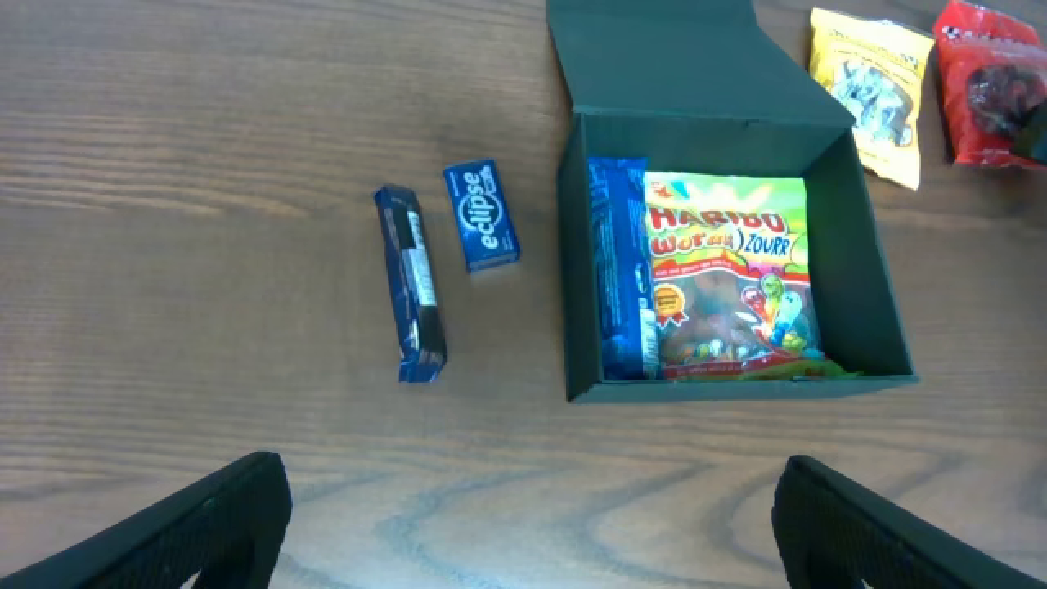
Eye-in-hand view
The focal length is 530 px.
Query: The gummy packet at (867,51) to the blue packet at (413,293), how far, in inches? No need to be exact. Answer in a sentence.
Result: The gummy packet at (867,51) and the blue packet at (413,293) are 18 in apart.
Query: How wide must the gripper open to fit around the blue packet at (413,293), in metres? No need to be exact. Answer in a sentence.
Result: The width of the blue packet at (413,293) is 0.03 m.
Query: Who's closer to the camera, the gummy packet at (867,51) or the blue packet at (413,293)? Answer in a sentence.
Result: The nearer to the camera, of the gummy packet at (867,51) and the blue packet at (413,293), is the blue packet.
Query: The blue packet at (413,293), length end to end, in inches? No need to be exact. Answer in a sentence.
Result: The longest side of the blue packet at (413,293) is approximately 5 in.
